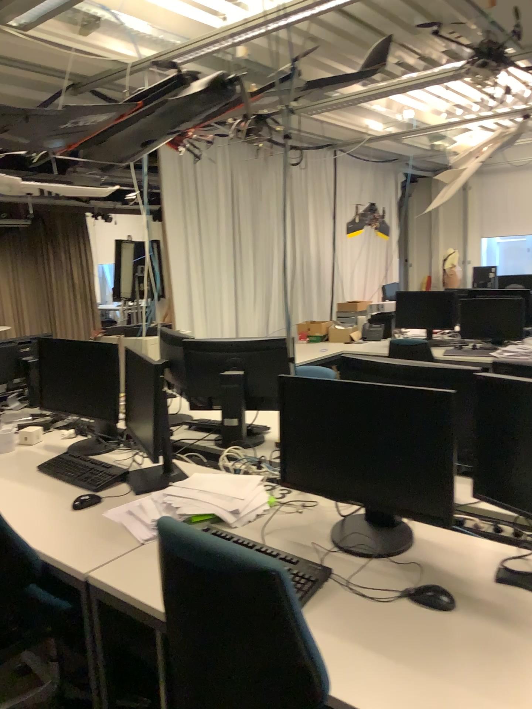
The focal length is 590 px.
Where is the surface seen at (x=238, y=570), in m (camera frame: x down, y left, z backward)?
(0.40, 0.05, -1.06)

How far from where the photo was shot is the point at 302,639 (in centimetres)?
107

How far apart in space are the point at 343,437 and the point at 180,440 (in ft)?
4.05

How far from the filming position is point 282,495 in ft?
6.88

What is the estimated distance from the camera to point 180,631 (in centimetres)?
118

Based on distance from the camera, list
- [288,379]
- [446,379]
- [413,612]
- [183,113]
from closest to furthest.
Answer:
[413,612] < [446,379] < [288,379] < [183,113]

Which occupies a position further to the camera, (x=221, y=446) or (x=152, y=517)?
(x=221, y=446)

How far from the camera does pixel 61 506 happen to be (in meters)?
2.09

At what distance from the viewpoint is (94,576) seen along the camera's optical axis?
5.38 ft

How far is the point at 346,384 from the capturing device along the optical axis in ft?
5.66

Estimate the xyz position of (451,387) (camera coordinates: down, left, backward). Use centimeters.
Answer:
(11, -49, -156)

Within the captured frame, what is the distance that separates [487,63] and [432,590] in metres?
2.11

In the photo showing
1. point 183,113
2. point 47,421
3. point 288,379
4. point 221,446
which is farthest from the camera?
point 47,421

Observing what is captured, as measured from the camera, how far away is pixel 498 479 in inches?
60.0

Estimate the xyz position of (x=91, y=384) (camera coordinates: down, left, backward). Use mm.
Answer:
(184, 835, -2836)

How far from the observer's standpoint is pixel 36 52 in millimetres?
3398

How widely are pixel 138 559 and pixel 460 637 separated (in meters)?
0.89

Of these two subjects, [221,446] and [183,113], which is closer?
[183,113]

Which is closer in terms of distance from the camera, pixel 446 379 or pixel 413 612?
pixel 413 612

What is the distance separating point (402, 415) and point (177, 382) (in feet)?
5.00

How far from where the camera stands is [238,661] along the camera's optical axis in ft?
3.60

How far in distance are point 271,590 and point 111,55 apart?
3565 millimetres

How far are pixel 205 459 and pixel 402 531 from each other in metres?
1.05
